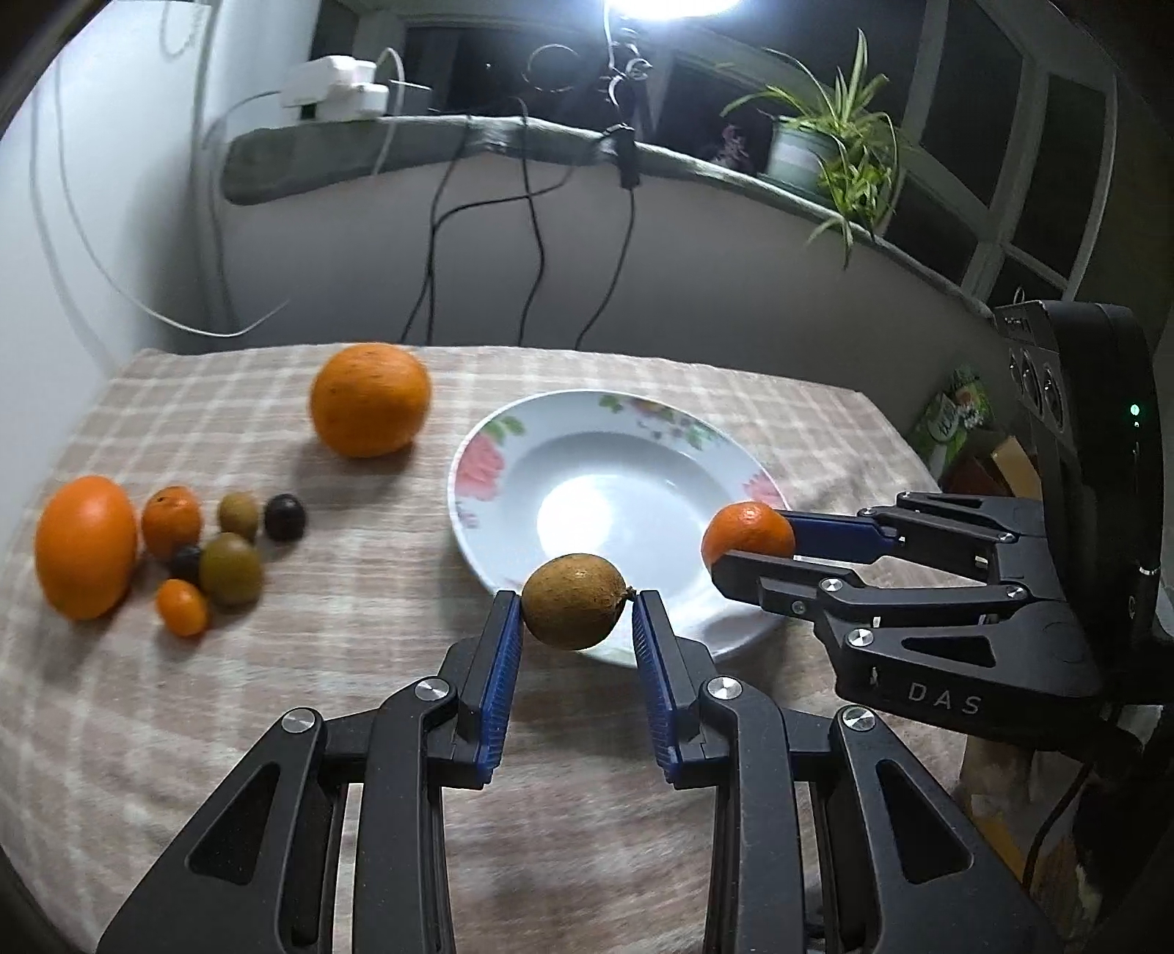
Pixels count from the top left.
> With only rightward moves allowed in the camera's view, which of the potted plant or the small brown round fruit seen at (572, 601) should be moved to close the gap between them?
(A) the potted plant
(B) the small brown round fruit
(B) the small brown round fruit
> Suppose we store range-from-camera for the potted plant and the small brown round fruit seen at (572, 601). Which gets the minimum of the two ranges, the potted plant or the small brown round fruit seen at (572, 601)?
(A) the potted plant
(B) the small brown round fruit
(B) the small brown round fruit
> Between the small brown round fruit seen at (572, 601) and the potted plant, which would max() with key set to pixel x return, the potted plant or the small brown round fruit seen at (572, 601)?
(A) the potted plant
(B) the small brown round fruit
(A) the potted plant
> Starting a slow upward pan at the bottom of the picture, which would a viewer see before the other: the potted plant or the small brown round fruit seen at (572, 601)?
(A) the small brown round fruit
(B) the potted plant
(A) the small brown round fruit
